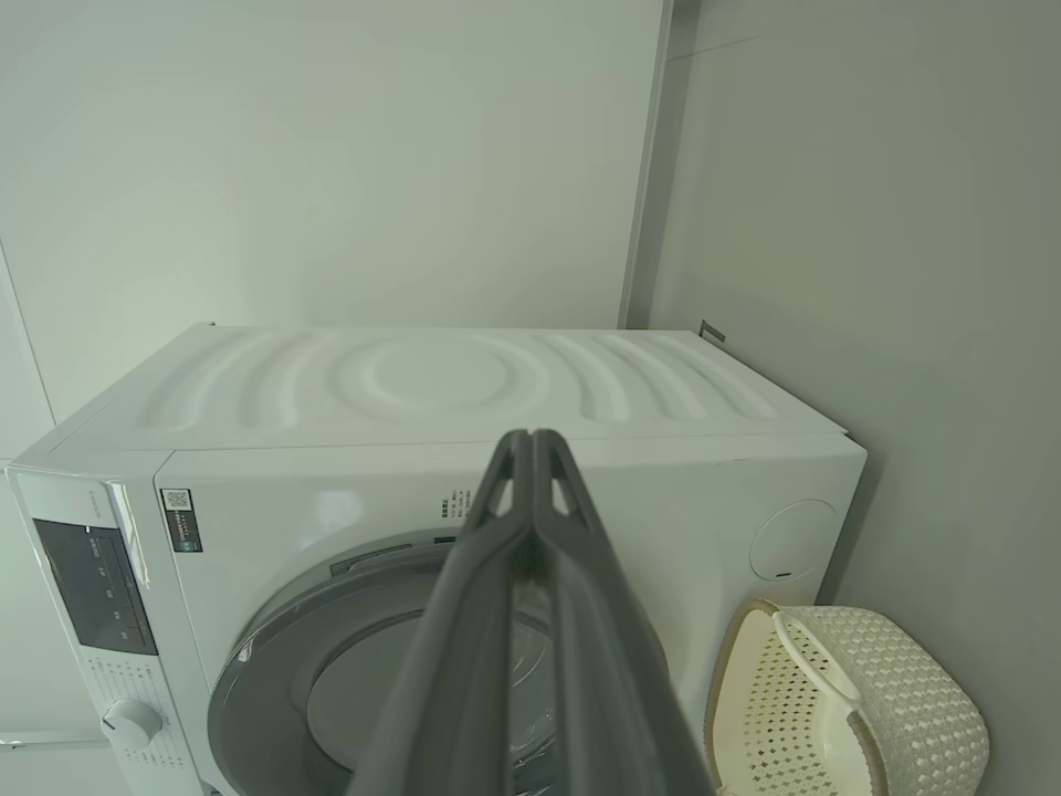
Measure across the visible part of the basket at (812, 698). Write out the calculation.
Physical size ≈ 22.6 cm
Endpoints: (710, 698), (968, 698)
Apparent size = 968 - 710 = 258 px
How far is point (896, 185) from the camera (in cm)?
51.5
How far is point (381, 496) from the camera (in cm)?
48.9
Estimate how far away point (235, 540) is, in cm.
47.7
